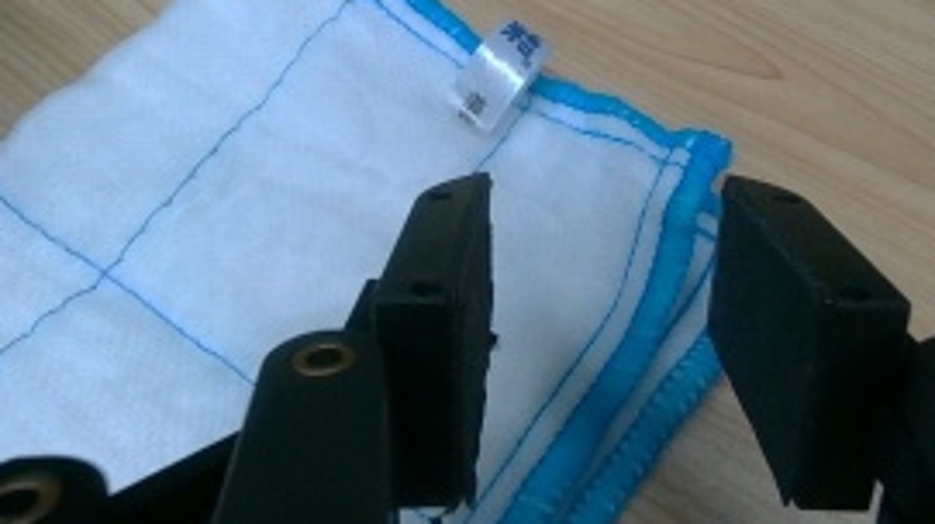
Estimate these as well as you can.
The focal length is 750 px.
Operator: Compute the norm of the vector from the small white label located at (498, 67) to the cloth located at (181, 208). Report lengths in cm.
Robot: Roughly 7 centimetres in a straight line.
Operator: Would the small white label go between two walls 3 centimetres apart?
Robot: Yes.
